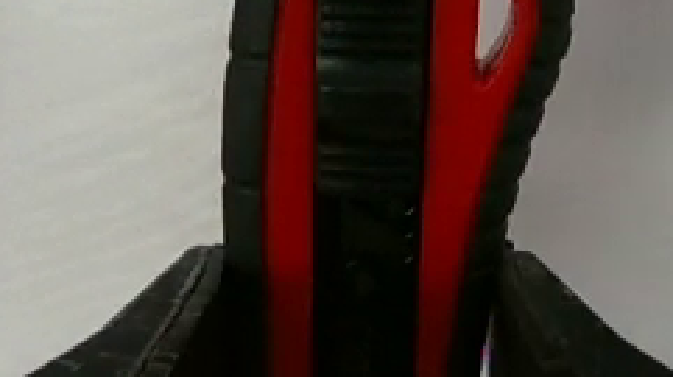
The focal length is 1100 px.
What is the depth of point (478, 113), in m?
0.113
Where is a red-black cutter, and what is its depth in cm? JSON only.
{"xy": [375, 294], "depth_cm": 11.8}
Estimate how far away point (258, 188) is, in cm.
11.7
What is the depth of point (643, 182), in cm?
19.6
